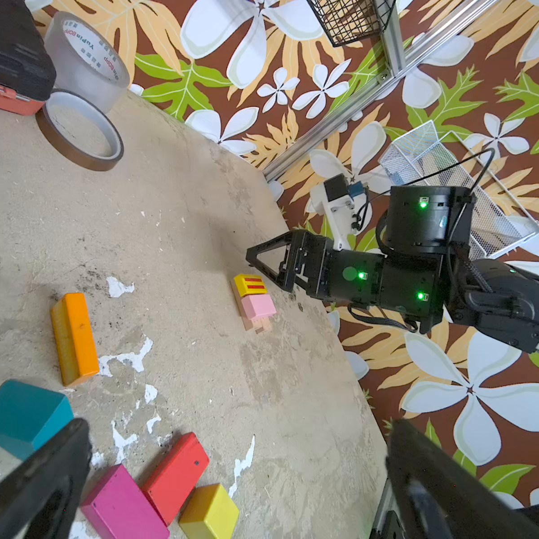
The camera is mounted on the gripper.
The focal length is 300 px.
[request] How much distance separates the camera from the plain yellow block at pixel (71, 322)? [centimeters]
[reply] 22 cm.
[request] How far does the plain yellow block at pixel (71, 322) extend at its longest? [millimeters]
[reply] 59 mm.
